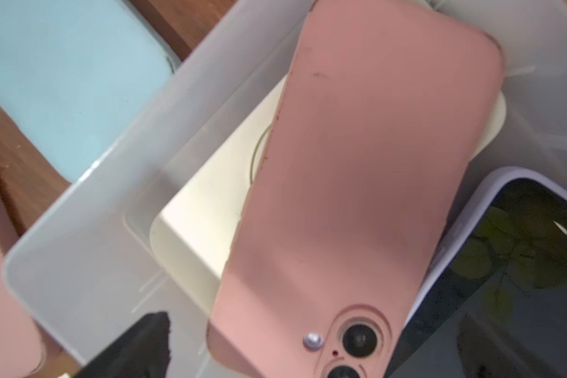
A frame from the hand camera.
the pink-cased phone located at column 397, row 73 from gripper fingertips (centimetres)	9.0
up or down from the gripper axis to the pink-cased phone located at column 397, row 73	up
